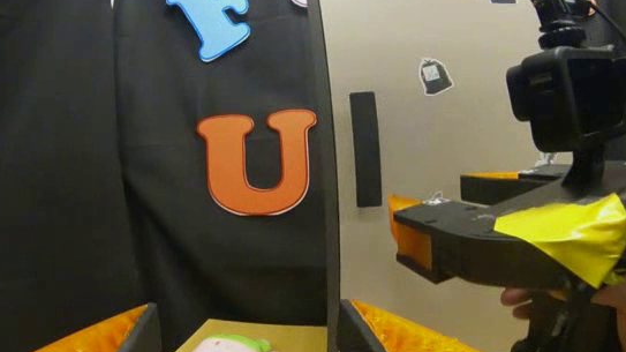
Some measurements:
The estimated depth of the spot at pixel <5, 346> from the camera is 53.9 centimetres.
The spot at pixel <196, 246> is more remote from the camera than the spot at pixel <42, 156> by 22.7 centimetres.
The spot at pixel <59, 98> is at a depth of 71.9 centimetres.
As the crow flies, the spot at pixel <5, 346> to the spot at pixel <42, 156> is 54.2 centimetres.
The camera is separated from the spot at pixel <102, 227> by 82.4 centimetres.
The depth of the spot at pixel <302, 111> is 85.4 centimetres.
